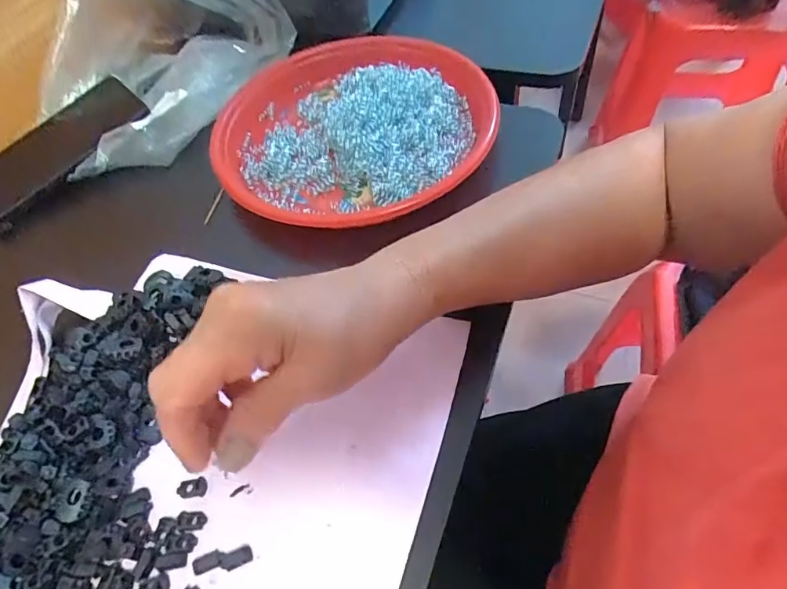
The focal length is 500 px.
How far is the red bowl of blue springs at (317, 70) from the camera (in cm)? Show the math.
Endpoints: (217, 179), (492, 86)
True size ≈ 25.4 cm
Size in pixels = √((492 - 217)² + (179 - 86)²) = 290 px
Depth = focal length × true size / size in pixels = 500 × 25.4 / 290 = 43.8 cm
